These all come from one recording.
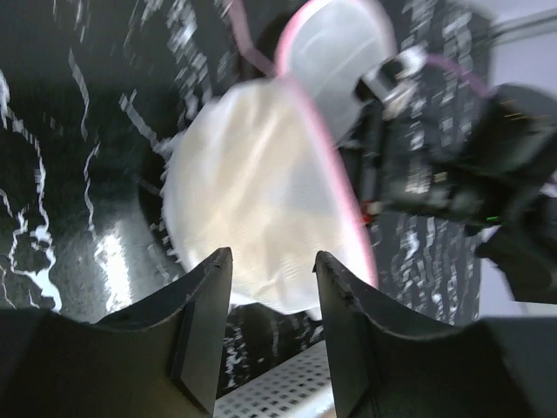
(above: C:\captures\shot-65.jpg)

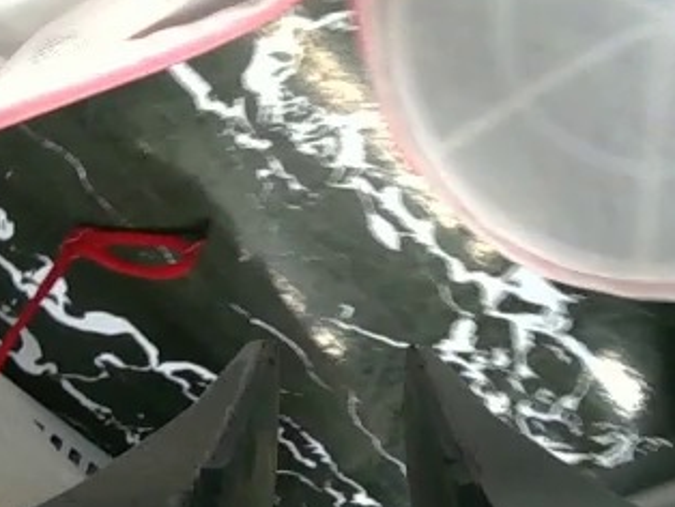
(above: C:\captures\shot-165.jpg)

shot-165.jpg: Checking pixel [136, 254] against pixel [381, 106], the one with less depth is pixel [381, 106].
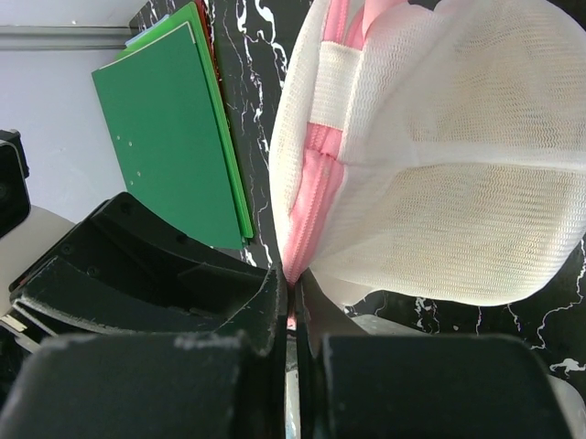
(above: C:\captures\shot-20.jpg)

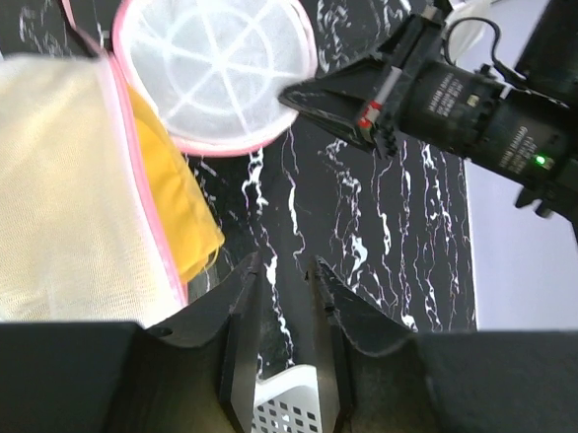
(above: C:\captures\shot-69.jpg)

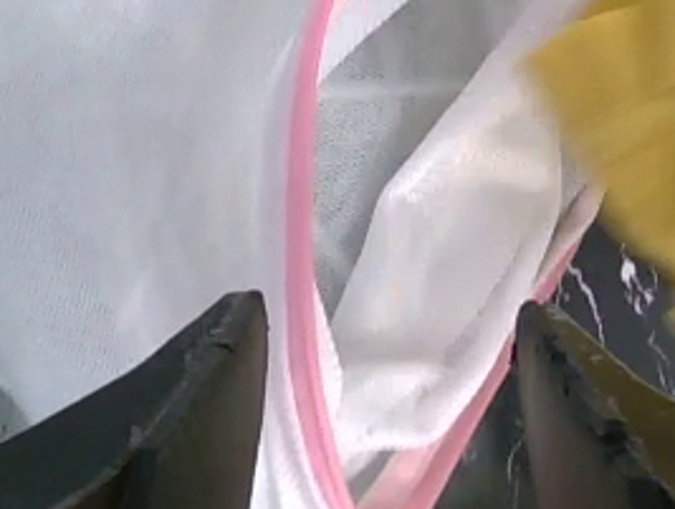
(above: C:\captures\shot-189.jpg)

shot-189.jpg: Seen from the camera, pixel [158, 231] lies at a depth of 19cm.
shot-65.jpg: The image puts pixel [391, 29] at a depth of 42cm.
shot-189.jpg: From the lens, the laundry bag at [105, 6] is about 19cm away.
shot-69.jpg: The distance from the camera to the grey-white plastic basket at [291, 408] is 30cm.
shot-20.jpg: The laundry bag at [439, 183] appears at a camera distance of 19cm.
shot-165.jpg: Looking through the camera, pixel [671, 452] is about 33cm away.
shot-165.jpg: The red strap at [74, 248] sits 31cm from the camera.
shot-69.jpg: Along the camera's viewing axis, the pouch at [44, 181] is 21cm out.
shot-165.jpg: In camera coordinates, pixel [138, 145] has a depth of 29cm.
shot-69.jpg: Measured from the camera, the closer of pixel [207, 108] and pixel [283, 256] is pixel [207, 108].
